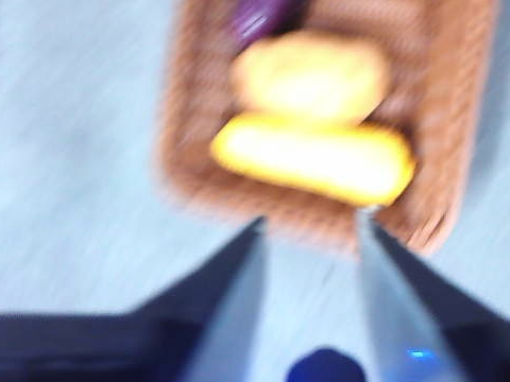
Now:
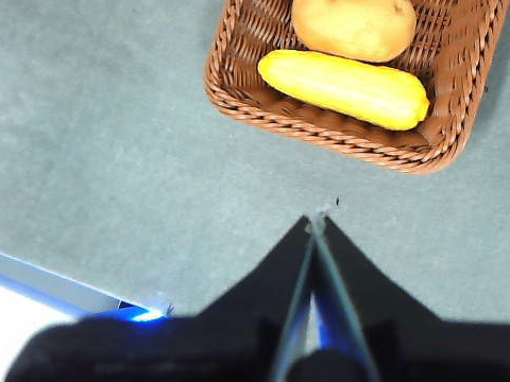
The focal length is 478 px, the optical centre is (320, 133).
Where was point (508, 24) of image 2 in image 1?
[500, 57]
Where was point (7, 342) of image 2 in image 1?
out of view
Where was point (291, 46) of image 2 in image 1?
hidden
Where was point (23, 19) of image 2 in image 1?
out of view
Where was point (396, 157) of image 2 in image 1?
hidden
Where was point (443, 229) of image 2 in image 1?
hidden
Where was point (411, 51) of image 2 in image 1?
[389, 101]
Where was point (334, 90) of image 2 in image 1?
[298, 168]
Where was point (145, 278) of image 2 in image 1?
hidden
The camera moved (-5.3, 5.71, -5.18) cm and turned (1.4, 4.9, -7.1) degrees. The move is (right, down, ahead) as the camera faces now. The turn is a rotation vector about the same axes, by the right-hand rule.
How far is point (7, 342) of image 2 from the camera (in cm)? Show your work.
In image 1: out of view, so can't triangulate
Depth ≈ 42.2 cm
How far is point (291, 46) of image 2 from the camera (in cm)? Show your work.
In image 1: hidden, so can't triangulate
Depth ≈ 40.6 cm
